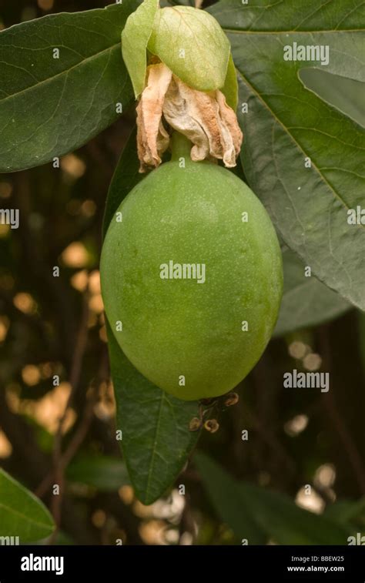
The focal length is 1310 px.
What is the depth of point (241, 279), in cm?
30.4
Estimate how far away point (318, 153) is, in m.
0.349
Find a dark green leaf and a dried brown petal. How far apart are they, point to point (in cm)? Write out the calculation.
Dark green leaf: at (138, 396), depth: about 36.9 cm
Dried brown petal: at (152, 117), depth: about 32.0 cm
Gap in the image plane: about 7.2 cm
Depth gap = 36.9 - 32.0 = 4.9 cm
Distance = sqrt(gap in the image plane^2 + depth gap^2) = sqrt(7.2^2 + 4.9^2) = 8.7 cm
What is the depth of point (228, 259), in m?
0.303
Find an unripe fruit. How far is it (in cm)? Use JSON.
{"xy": [202, 304], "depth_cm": 30.1}
